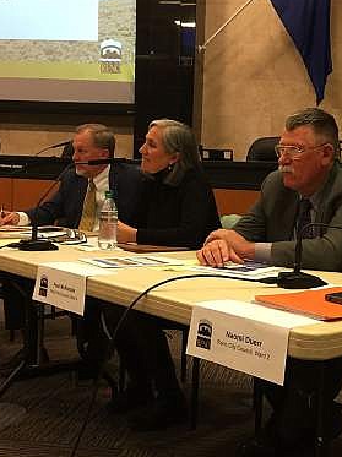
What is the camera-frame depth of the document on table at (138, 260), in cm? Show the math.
Opposite edges: (85, 263), (175, 259)
Physical size parallel to the image plane ≈ 23.4 cm
Size in the image = √((175 - 85)² + (263 - 259)²) = 90 px
Focal length ≈ 720 px
Depth = focal length · physical size / size in the image = 720 · 23.4 / 90 = 187.2 cm
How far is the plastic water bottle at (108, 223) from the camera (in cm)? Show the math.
Opposite edges: (108, 189), (106, 249)
Physical size parallel to the image plane ≈ 18.9 cm
Size in the image = √((108 - 106)² + (249 - 189)²) = 60 px
Depth = focal length · physical size / size in the image = 720 · 18.9 / 60 = 226.8 cm
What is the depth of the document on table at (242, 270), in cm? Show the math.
Opposite edges: (191, 267), (278, 274)
Physical size parallel to the image plane ≈ 21.8 cm
Size in the image = √((278 - 191)² + (274 - 267)²) = 87 px
Depth = focal length · physical size / size in the image = 720 · 21.8 / 87 = 180.4 cm
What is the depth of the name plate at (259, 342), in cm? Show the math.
Opposite edges: (186, 352), (316, 321)
Physical size parallel to the image plane ≈ 22.0 cm
Size in the image = √((316 - 186)² + (352 - 321)²) = 134 px
Depth = focal length · physical size / size in the image = 720 · 22.0 / 134 = 118.2 cm
